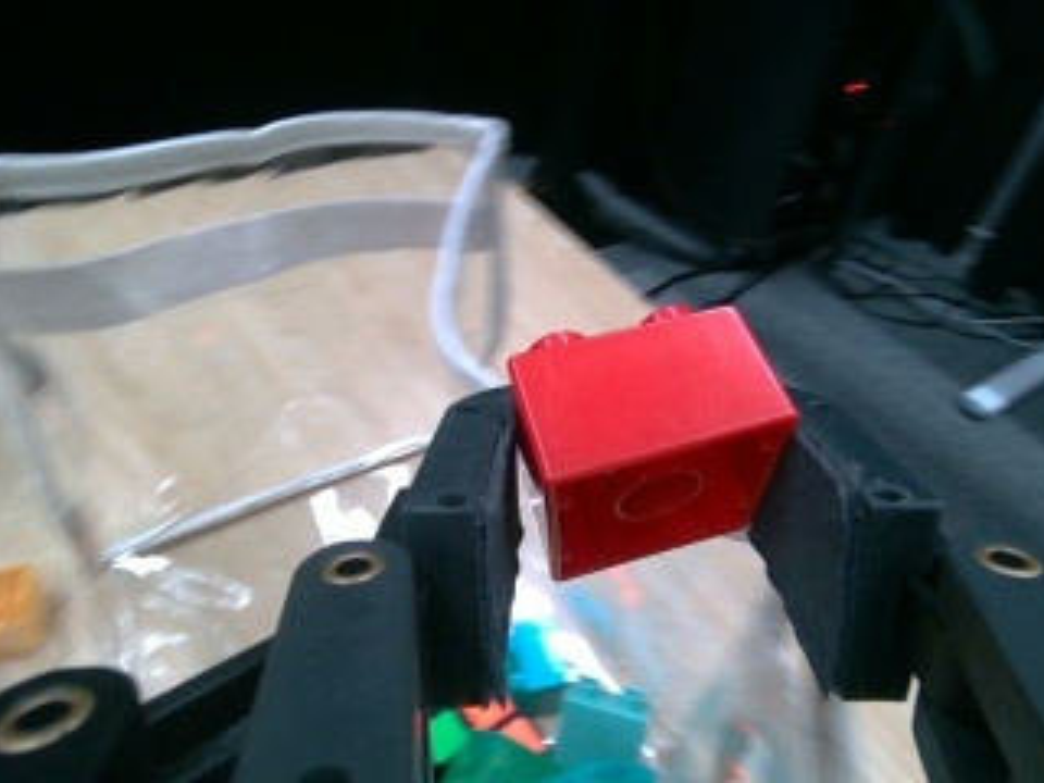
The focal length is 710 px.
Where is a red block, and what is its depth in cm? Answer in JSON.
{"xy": [654, 406], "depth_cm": 8.7}
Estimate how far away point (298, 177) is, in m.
0.599
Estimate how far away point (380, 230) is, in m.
0.300
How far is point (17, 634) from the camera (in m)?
0.291
